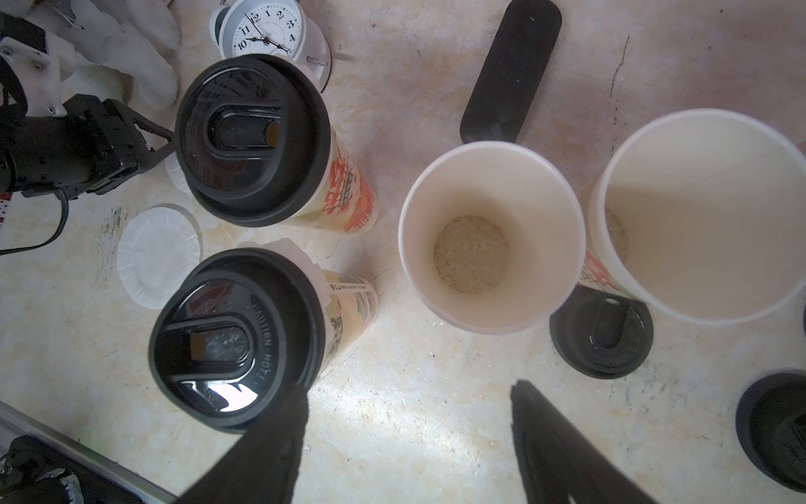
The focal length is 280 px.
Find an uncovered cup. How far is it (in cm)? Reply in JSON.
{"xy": [701, 186], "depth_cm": 16.2}
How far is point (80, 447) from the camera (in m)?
0.356
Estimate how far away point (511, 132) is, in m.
0.287
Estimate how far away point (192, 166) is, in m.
0.151
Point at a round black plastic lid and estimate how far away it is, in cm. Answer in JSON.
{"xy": [600, 328], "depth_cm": 26.6}
